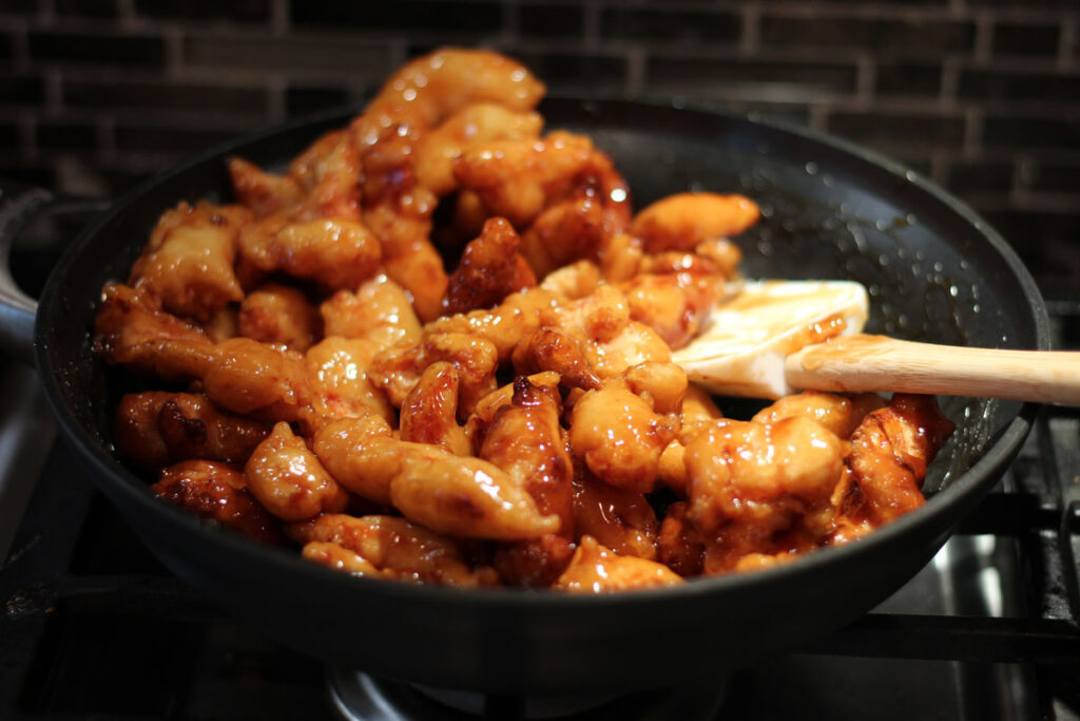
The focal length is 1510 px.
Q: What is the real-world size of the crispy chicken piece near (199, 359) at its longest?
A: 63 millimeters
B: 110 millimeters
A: A
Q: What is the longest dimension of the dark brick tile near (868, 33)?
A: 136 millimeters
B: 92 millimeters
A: B
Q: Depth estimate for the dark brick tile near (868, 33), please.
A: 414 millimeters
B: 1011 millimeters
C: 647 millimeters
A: C
